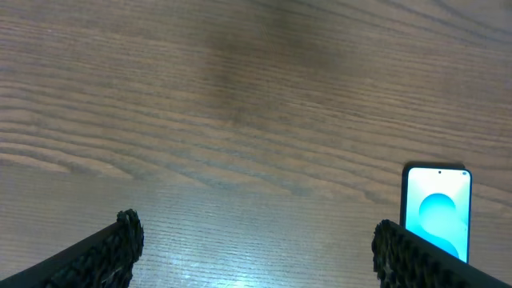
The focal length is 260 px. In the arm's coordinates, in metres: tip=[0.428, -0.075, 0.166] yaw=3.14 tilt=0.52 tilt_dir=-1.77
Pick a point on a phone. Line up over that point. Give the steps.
Phone: at (436, 182)
Going straight down, the gripper lands at: (237, 186)
Error right in the picture ≈ 0.211 m
Error up in the picture ≈ 0.003 m
Picture right, in the arm's axes = (cos(yaw), sin(yaw)) = (cos(3.14), sin(3.14)) = (-1.000, 0.002)
Picture up, in the arm's axes = (-sin(yaw), cos(yaw)) = (-0.002, -1.000)
Move = error right × picture right + error up × picture up = 0.211 × (-1.000, 0.002) + 0.003 × (-0.002, -1.000) = (-0.211, -0.003) m
Target = tip + move = (0.428, -0.075) + (-0.211, -0.003) = (0.217, -0.078) m
Length of the move = √((-0.211)² + (-0.003)²) = 0.211 m
Lined up already (within 0.02 m)? 0.211 ≥ 0.02, so no
